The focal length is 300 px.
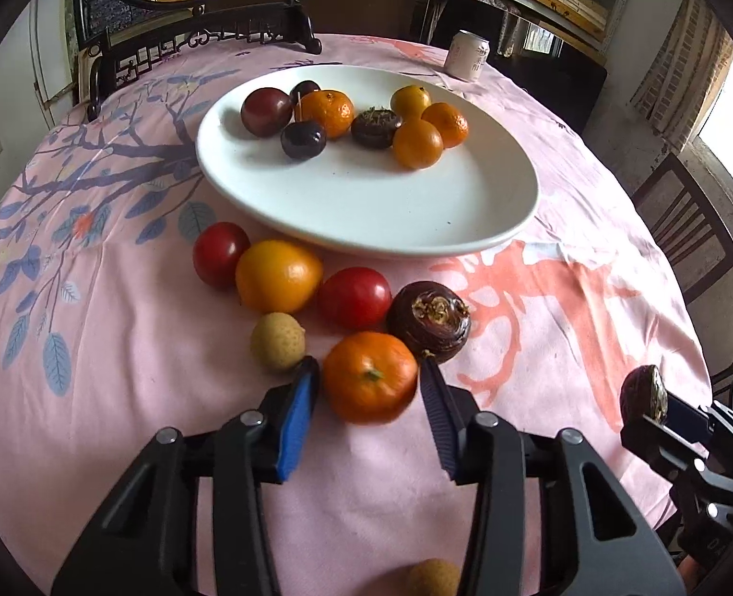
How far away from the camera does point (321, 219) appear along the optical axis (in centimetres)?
16.0

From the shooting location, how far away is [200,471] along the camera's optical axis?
62 millimetres

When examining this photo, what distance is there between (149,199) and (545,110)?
0.574 meters

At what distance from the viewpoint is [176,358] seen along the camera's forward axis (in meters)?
0.116

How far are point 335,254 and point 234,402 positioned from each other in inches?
3.58

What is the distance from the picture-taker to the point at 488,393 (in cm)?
13.5

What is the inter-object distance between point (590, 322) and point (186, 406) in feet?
0.811

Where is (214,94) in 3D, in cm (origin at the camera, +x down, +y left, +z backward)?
(-22.3, 16.9, -23.6)

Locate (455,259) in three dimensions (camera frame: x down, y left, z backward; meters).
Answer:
(-0.023, -0.053, -0.171)

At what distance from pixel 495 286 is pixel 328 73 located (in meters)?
0.255

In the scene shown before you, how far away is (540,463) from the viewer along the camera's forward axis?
64 mm

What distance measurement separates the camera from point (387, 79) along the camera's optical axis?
0.246 m

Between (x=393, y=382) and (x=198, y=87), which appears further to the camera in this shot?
(x=198, y=87)

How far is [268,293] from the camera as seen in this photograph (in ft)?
0.373

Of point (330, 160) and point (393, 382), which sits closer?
point (393, 382)

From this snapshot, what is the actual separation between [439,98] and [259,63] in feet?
0.870

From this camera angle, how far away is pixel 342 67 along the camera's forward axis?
0.235m

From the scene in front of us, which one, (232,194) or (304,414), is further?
(232,194)

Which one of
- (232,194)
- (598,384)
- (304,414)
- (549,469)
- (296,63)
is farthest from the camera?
(296,63)

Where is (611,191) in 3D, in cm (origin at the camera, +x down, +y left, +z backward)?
(-13.8, -32.5, -27.0)

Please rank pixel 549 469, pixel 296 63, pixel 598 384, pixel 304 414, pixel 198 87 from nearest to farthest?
pixel 549 469 < pixel 304 414 < pixel 598 384 < pixel 198 87 < pixel 296 63

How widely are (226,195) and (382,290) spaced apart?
0.284 ft

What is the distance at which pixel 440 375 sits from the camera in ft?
0.337
